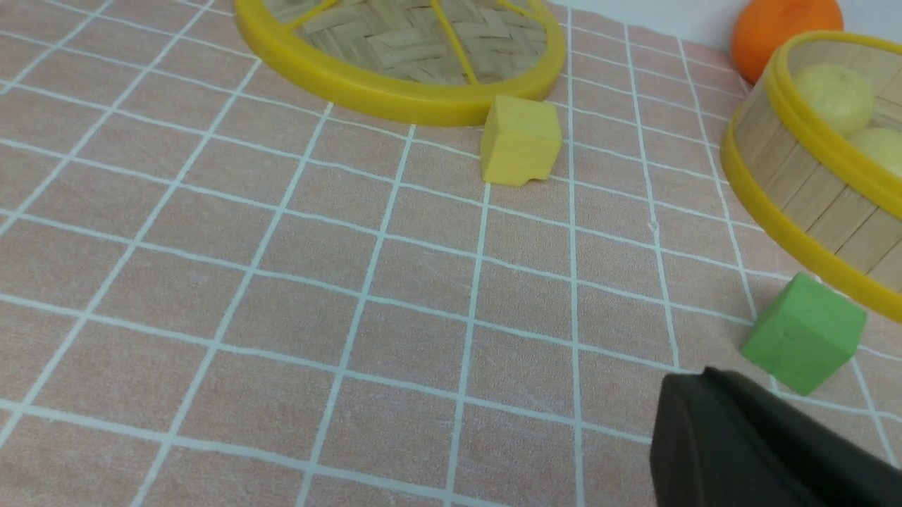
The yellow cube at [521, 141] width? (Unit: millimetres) I'd estimate 42 millimetres.
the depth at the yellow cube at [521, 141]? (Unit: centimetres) It's about 32.9 centimetres away.
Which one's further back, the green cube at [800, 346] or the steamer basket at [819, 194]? The steamer basket lies farther out.
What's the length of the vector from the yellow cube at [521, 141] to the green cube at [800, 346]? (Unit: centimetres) Roughly 16.1 centimetres in a straight line.
